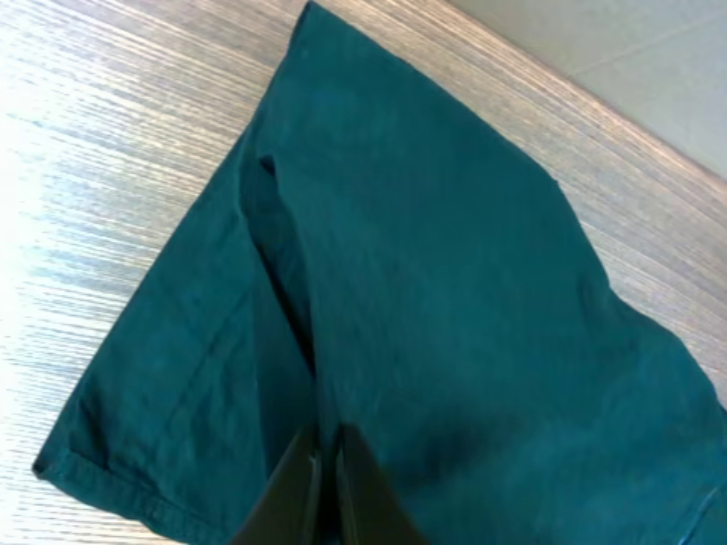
Along the viewing direction, how far away is the point at x=455, y=311 (cm)? Leave out the unit.
=> 30.8
How far is the point at x=523, y=241 beyond the point at x=274, y=76 as seen from the camera (cm)? Leave out the unit.
=> 8.0
How far is the point at x=29, y=43 from me, looking through this camera (cm)? Leave out the unit.
=> 21.6
Say the depth of the point at x=262, y=103. In cm, please. Leave out the unit.
=> 26.1
